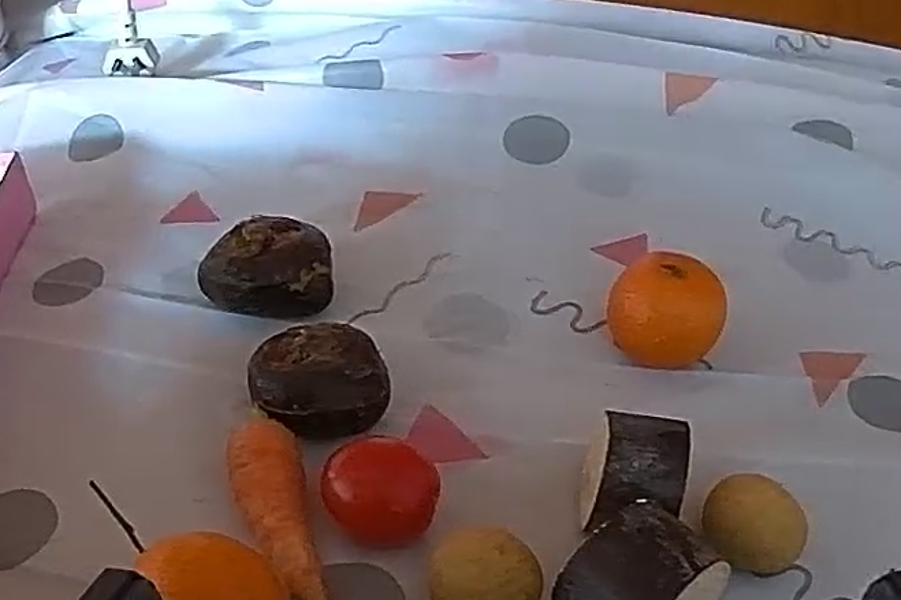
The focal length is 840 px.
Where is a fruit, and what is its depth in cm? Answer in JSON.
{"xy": [667, 300], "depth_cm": 25.7}
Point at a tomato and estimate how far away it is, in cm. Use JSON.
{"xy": [379, 484], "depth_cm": 20.5}
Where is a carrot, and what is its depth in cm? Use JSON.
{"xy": [265, 472], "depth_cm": 20.9}
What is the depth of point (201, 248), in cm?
31.5
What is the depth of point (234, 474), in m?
0.21
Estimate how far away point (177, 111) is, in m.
0.38
